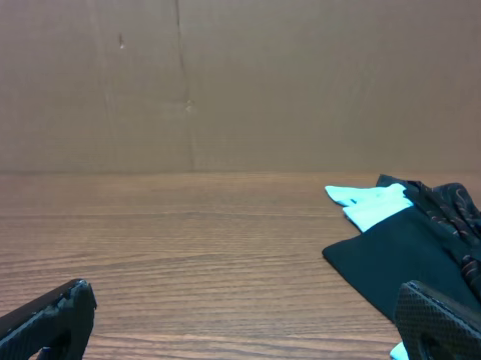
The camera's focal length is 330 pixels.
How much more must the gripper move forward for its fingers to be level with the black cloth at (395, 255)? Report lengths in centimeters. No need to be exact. 23 cm more.
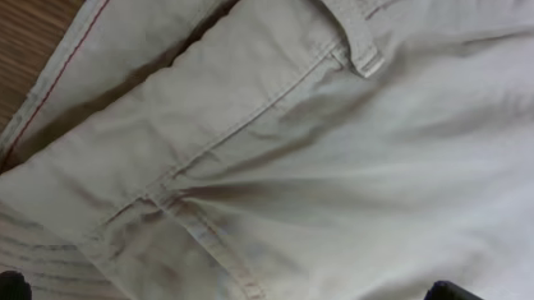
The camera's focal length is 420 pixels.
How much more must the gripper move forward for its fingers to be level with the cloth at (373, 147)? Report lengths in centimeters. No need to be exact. 10 cm more.
